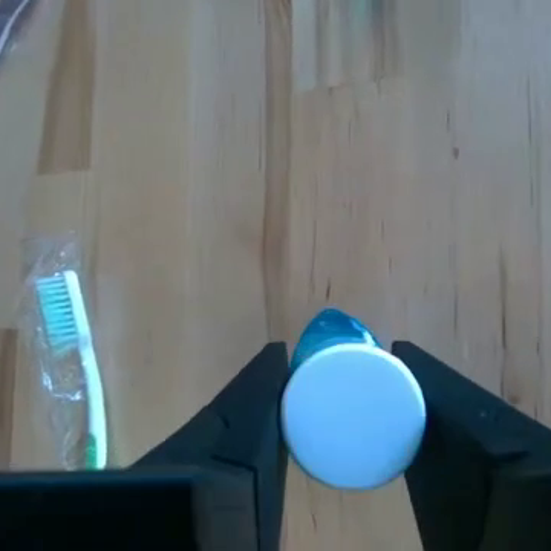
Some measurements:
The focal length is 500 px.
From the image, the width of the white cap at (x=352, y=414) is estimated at 2.2 centimeters.
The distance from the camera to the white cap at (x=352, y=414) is 7.8 centimeters.
